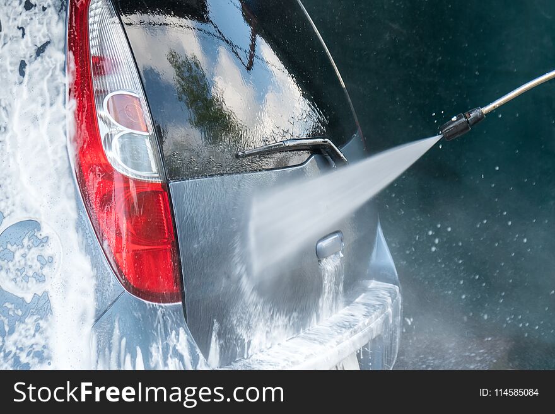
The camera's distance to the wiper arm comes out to 2.6m.
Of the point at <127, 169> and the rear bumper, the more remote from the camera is the rear bumper.
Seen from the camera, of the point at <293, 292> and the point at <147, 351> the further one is the point at <293, 292>.
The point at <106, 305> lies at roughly 2.2m from the camera.
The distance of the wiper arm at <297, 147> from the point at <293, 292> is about 0.4m.
